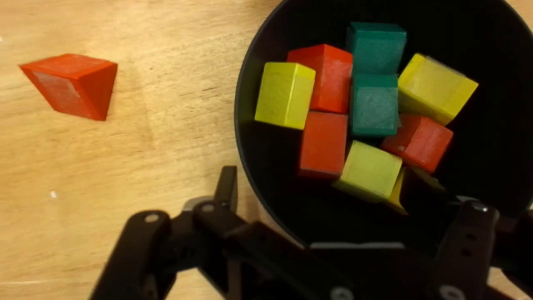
- In a top-bottom mirrored copy of this photo, which side shows the yellow block near x=371, y=170, right or left?
- right
- If objects in the photo were listed from top to bottom, which of the yellow block near x=371, y=170 or the red block near x=328, y=59 would come earlier?
- the red block
- Measuring in pixels up from the bottom edge of the photo, is the red block near x=328, y=59 at a greater height than the yellow block near x=371, y=170?
- yes
